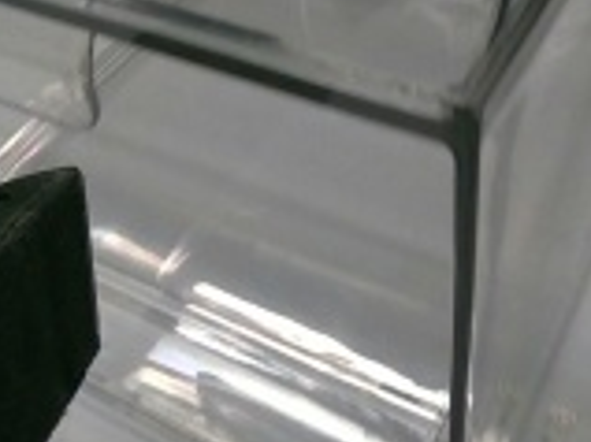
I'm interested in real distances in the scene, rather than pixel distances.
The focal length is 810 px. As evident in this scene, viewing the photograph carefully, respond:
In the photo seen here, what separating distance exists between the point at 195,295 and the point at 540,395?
0.08 meters

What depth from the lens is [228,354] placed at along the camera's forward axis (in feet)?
0.57

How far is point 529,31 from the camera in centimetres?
6.4

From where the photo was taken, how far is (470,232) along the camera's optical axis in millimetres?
64

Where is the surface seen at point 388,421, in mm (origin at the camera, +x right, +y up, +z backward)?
(19, -39, -160)

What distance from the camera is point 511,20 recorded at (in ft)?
0.21

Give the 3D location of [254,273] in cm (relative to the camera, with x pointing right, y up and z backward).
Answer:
(-0.9, -1.2, -18.6)

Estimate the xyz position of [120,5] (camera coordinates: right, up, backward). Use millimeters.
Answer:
(-15, 19, -71)

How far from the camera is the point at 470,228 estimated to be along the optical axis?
2.50 inches

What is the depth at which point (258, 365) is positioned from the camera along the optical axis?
0.17m

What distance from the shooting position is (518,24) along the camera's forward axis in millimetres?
64

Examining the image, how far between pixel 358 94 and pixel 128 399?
0.415 feet

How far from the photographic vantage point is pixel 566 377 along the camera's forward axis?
0.528 ft

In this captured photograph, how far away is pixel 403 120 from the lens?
59 millimetres
